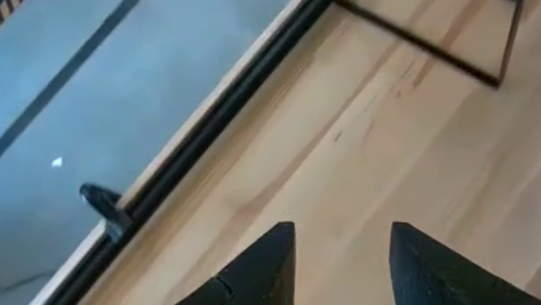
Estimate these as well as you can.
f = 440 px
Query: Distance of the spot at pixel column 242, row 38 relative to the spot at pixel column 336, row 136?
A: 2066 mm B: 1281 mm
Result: B
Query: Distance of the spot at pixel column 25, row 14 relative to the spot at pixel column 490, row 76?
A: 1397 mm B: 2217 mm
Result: B
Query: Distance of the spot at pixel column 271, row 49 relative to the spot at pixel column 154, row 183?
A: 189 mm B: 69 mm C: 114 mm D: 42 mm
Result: A
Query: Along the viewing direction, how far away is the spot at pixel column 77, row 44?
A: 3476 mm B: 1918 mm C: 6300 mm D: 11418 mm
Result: B
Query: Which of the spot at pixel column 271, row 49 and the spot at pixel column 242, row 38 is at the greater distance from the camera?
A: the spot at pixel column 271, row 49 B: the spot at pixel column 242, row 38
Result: B
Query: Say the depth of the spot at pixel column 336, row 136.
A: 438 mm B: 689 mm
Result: A
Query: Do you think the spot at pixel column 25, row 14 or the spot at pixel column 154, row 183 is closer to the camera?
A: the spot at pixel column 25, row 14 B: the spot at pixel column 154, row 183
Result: B
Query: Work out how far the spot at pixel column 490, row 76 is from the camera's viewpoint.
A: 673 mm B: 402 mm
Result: B
